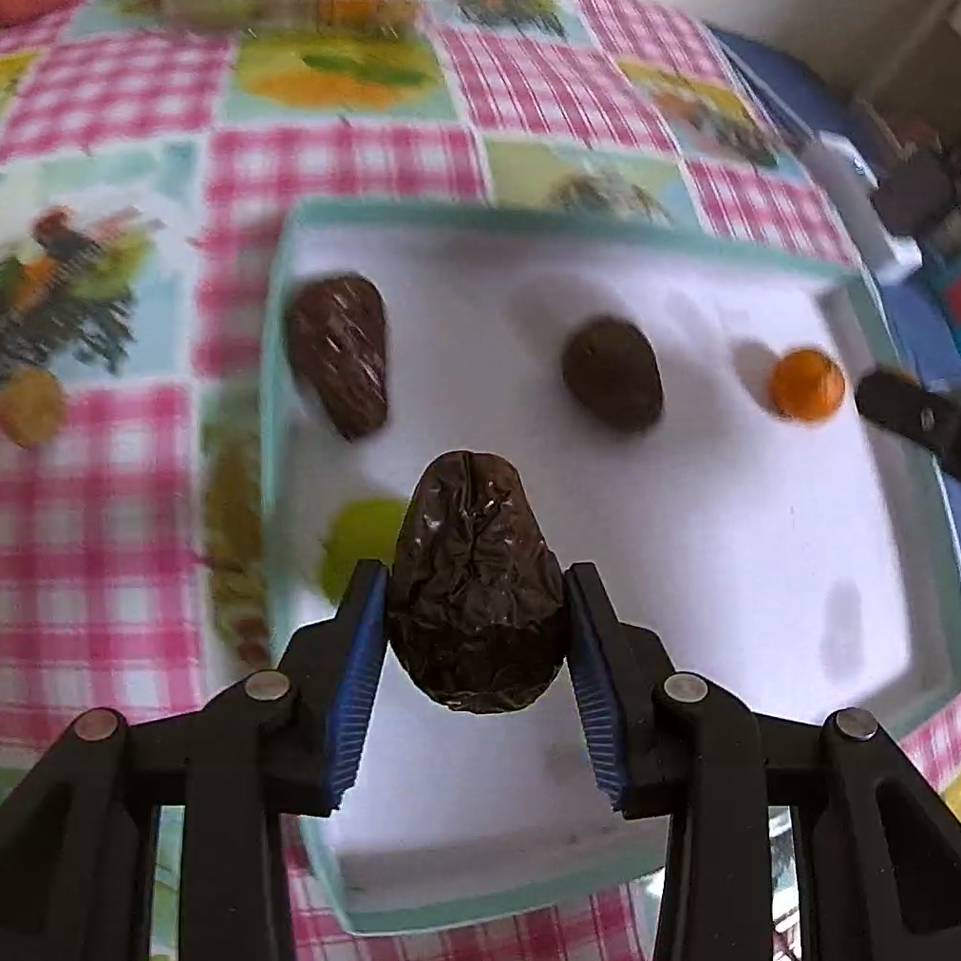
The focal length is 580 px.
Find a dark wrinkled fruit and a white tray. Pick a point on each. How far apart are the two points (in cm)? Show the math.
Dark wrinkled fruit: at (477, 622), depth ≈ 10.0 cm
White tray: at (788, 557), depth ≈ 21.8 cm
Gap in the image plane ≈ 13.7 cm
Depth gap = 21.8 − 10.0 = 11.8 cm
Straight-line distance = √(gap in the image plane² + depth gap²) = √(13.7² + 11.8²) = 18.1 cm
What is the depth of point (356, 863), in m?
0.139
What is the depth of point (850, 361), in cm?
27.5
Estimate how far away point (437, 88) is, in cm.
27.1
